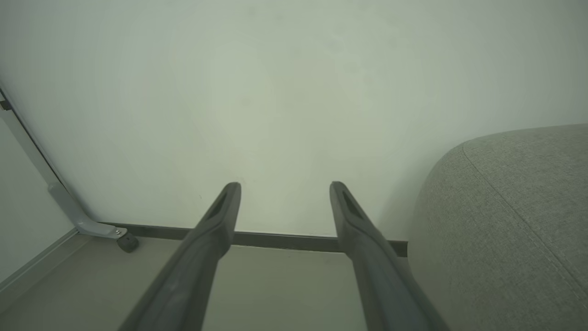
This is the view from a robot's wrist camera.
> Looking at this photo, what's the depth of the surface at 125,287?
57.7 cm
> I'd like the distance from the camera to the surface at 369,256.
7.3 cm
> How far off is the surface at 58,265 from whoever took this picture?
68.6 cm
